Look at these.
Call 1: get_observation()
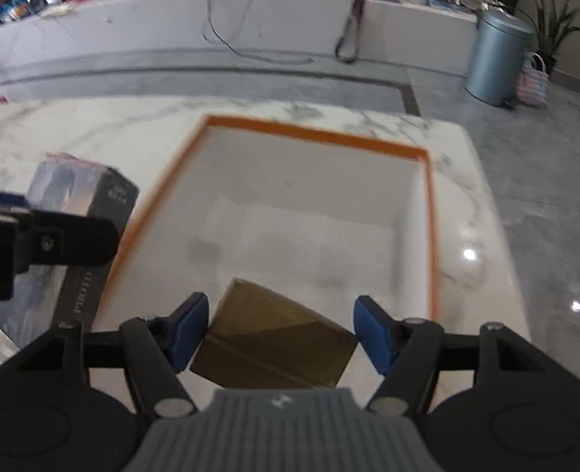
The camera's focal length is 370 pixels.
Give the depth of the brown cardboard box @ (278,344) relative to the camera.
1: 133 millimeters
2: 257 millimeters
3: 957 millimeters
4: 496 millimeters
1: 133 millimeters
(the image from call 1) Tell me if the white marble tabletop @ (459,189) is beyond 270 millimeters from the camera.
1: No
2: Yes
2: Yes
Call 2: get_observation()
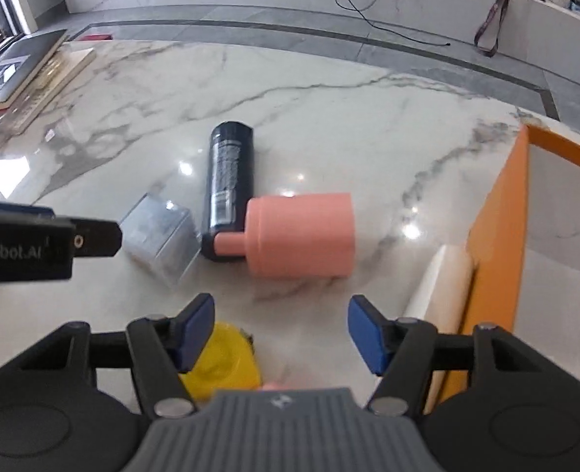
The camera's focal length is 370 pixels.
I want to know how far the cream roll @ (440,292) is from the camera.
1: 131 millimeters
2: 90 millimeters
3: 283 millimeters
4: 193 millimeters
4: 193 millimeters
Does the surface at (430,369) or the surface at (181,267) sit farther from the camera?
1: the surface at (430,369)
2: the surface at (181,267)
2: the surface at (181,267)
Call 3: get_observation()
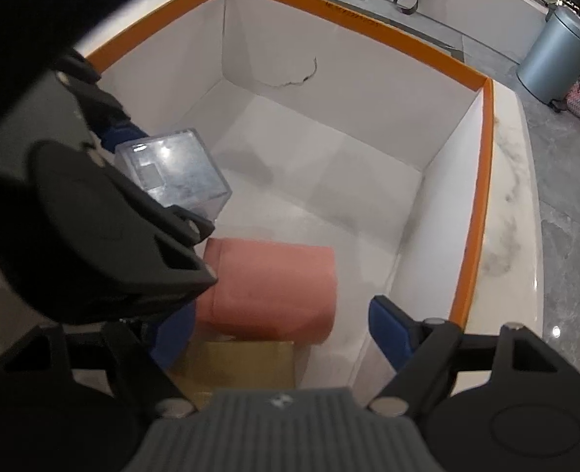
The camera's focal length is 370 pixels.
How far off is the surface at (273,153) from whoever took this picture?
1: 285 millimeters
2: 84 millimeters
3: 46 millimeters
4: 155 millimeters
1: 285 millimeters
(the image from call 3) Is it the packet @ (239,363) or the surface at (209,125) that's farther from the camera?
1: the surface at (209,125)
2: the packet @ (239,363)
1: the surface at (209,125)
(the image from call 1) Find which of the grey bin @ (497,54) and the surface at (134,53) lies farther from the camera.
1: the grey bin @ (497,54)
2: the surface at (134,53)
2: the surface at (134,53)
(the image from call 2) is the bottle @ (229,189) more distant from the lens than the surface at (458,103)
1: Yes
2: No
2: No
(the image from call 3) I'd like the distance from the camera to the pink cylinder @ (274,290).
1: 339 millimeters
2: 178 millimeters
2: 178 millimeters
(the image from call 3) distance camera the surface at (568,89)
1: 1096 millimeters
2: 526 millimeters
1: 1096 millimeters
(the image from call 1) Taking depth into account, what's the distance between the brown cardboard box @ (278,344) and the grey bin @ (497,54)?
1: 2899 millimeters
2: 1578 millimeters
2: 1578 millimeters
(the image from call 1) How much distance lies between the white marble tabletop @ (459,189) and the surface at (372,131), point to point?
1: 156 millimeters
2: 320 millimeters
1: 156 millimeters
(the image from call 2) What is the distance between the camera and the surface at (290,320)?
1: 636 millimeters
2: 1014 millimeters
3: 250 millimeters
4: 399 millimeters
3: 250 millimeters
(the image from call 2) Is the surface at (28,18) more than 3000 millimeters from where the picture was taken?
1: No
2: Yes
1: No
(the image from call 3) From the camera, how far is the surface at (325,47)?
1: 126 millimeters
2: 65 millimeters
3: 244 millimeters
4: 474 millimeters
3: 244 millimeters
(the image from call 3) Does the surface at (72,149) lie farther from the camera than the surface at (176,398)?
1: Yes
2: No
1: Yes
